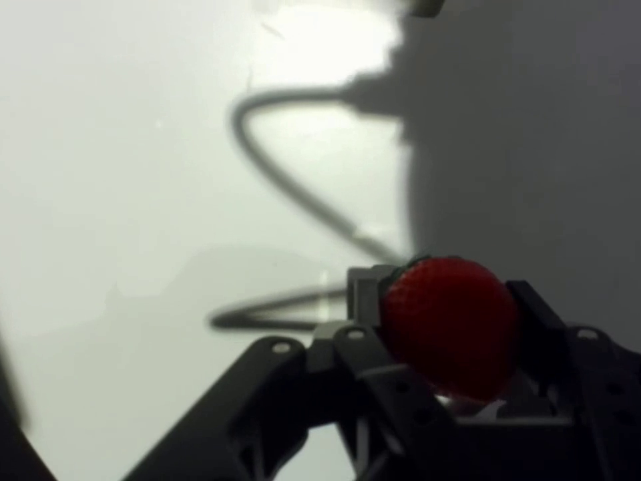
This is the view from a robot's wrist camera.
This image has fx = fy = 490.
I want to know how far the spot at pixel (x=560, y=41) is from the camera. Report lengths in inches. approximately 5.8 inches
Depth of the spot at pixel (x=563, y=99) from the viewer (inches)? approximately 6.0 inches
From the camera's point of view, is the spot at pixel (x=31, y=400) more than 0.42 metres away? no
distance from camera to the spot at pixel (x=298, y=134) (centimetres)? approximately 17.4 centimetres
